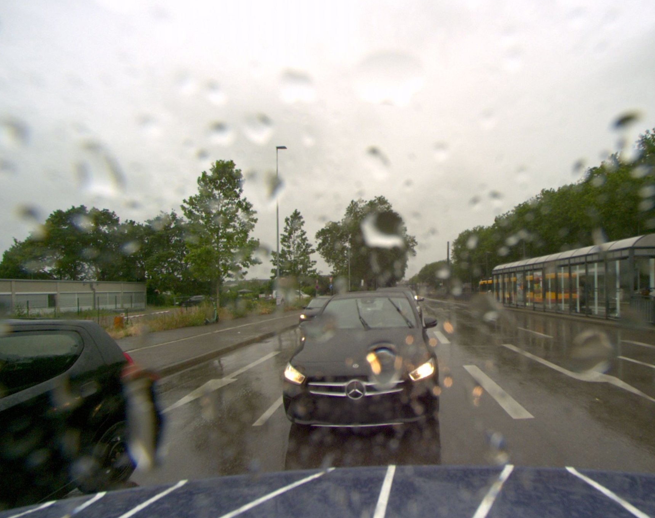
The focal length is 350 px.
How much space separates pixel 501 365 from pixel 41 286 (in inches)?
2050

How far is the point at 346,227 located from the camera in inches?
2356

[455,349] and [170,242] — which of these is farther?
[170,242]

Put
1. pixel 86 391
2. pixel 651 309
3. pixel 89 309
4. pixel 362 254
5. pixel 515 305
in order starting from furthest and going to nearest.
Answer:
pixel 362 254 > pixel 89 309 > pixel 515 305 > pixel 651 309 > pixel 86 391

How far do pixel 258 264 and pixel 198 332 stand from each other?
707 cm

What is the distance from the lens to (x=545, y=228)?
49.3 meters

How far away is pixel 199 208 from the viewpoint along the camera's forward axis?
19468 millimetres

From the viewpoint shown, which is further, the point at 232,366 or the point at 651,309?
the point at 651,309

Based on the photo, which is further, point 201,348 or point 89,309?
point 89,309

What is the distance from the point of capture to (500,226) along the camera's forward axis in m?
61.7

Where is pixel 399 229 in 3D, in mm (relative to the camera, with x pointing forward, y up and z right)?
(62373, 5244, 13383)

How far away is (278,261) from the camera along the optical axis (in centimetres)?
2683

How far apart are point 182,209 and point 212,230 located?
1720mm

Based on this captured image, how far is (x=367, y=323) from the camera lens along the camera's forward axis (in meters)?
6.56

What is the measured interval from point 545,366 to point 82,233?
70038 millimetres

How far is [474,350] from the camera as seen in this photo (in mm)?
8439

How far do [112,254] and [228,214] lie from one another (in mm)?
52683

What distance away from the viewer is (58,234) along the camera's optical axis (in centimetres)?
6294

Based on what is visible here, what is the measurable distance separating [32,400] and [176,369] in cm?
529

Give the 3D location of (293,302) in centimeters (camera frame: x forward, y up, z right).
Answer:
(3383, -416, -289)

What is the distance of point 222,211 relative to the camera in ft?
64.3

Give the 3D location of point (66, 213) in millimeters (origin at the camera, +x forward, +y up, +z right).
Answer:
(63907, 6631, -39371)

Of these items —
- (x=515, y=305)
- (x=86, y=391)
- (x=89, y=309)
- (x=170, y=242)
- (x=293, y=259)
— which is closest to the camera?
(x=86, y=391)
